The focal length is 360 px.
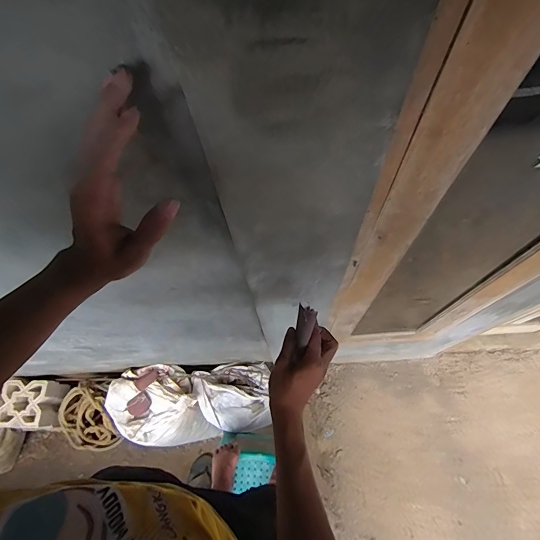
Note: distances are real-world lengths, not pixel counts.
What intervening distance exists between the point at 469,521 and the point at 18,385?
200.3 cm

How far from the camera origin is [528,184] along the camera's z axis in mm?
1830

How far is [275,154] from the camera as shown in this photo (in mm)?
331

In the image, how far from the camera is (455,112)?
34.2cm

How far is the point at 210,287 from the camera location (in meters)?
0.723

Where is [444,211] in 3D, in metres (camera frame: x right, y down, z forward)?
(1.054, -0.354, 2.178)

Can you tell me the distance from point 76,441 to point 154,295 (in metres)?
1.158

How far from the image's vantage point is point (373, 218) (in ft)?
1.689

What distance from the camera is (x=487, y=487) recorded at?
5.344 feet

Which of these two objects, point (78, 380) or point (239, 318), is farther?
point (78, 380)

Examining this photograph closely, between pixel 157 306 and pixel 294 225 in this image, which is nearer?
pixel 294 225

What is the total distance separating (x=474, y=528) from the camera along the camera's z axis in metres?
1.577

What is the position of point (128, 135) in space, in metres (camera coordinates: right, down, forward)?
(-0.100, -0.095, 0.256)

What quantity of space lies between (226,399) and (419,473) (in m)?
0.968

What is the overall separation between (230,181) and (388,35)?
0.187 m

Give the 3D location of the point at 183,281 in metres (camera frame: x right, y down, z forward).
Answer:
(-0.166, 0.023, 0.695)

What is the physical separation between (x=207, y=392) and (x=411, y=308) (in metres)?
1.258

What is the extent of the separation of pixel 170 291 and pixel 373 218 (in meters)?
0.428

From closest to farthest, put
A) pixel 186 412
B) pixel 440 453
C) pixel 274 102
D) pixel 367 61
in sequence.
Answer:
1. pixel 367 61
2. pixel 274 102
3. pixel 186 412
4. pixel 440 453

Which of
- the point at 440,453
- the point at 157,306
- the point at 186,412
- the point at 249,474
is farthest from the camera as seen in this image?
the point at 440,453

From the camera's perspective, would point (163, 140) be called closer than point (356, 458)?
Yes

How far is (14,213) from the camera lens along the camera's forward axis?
1.326ft

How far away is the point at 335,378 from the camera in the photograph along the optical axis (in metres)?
1.823
